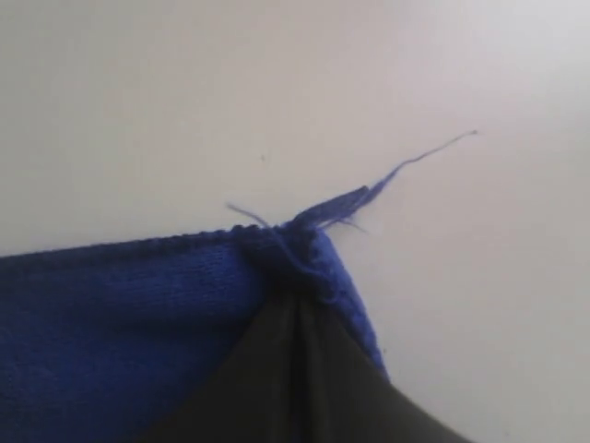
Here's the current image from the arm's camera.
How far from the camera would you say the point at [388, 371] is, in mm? Depth: 122 millimetres.
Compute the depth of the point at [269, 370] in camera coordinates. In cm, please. 7.8 centimetres from the camera.
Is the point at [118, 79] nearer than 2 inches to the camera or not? No.
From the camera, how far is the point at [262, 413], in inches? 2.5 inches.
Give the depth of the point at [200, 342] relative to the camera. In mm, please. The point at [200, 342] sits about 114 millimetres away.
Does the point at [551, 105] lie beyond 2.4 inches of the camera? Yes.
